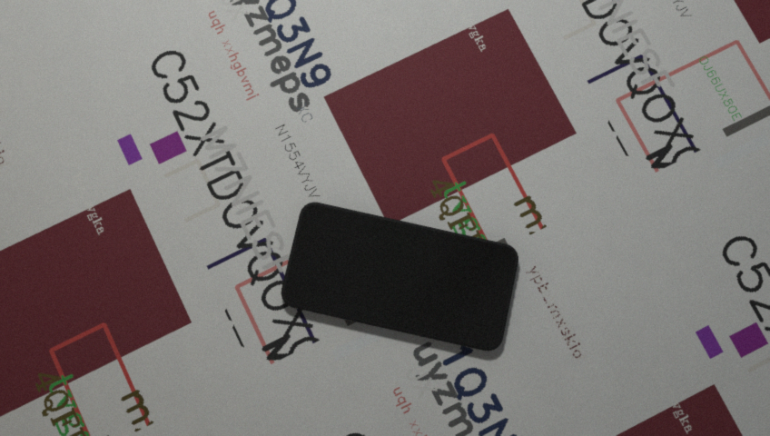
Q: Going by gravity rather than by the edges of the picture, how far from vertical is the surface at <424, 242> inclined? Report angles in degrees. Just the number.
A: 90
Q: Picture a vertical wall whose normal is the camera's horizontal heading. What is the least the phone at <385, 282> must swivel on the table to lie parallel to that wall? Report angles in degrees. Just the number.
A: 13
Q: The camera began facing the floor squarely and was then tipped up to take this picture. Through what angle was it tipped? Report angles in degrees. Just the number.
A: 10
